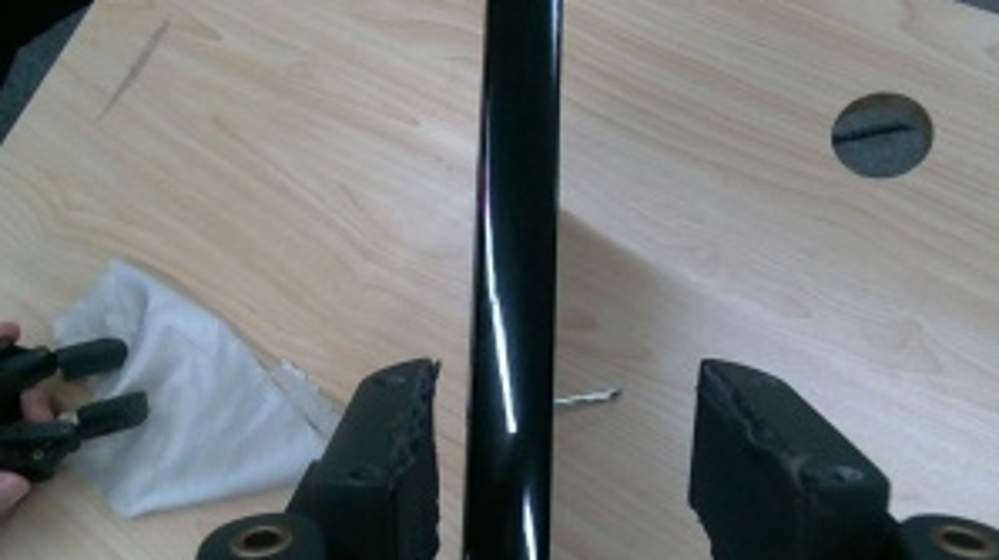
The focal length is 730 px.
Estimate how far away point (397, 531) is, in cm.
7.8
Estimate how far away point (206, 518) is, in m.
0.446
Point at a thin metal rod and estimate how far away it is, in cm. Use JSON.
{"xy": [517, 236], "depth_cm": 9.6}
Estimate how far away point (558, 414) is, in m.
0.403
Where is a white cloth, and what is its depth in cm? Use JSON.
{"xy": [229, 437], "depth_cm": 45.2}
